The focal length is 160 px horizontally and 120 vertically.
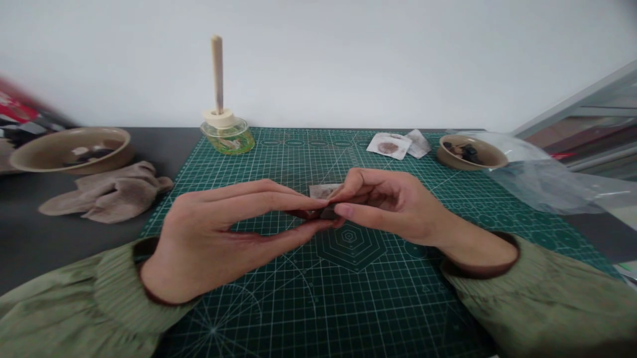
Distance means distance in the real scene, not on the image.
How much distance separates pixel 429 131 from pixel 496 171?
0.591 feet

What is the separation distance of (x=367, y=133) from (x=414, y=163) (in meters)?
0.136

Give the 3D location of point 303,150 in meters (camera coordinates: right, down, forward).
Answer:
(-0.024, -0.075, 0.302)

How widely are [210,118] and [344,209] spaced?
25.1 cm

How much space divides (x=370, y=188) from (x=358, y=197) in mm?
18

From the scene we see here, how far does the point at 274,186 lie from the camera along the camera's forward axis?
0.126 m

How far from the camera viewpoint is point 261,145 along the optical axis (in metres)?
0.300

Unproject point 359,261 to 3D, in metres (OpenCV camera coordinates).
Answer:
(0.051, 0.127, 0.180)

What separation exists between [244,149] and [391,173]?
0.246 metres

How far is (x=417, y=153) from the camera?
0.312m

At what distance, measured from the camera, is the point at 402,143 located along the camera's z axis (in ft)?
1.034

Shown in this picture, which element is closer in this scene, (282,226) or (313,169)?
(282,226)

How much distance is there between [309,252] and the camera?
0.598 ft

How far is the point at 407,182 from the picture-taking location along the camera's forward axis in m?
0.137

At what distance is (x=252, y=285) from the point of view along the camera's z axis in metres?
0.159

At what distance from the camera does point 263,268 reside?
0.169 metres

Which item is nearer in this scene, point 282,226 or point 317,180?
point 282,226

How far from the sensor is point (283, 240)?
0.119 meters

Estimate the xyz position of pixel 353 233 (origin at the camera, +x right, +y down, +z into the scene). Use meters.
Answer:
(0.049, 0.093, 0.201)

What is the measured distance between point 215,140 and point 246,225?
19.1 centimetres
